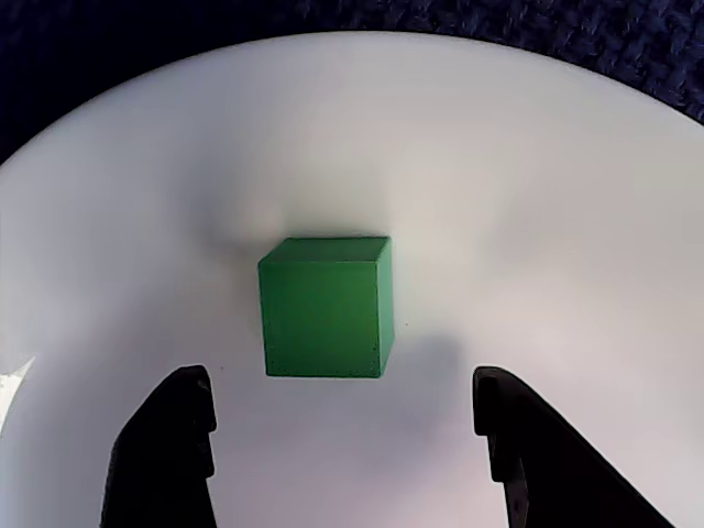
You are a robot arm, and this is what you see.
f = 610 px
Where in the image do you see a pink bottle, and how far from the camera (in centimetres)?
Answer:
I can't see the pink bottle here.
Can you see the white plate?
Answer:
Yes.
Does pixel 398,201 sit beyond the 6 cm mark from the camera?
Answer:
Yes.
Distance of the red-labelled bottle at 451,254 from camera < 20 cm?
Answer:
This image doesn't seem to have a red-labelled bottle in it.
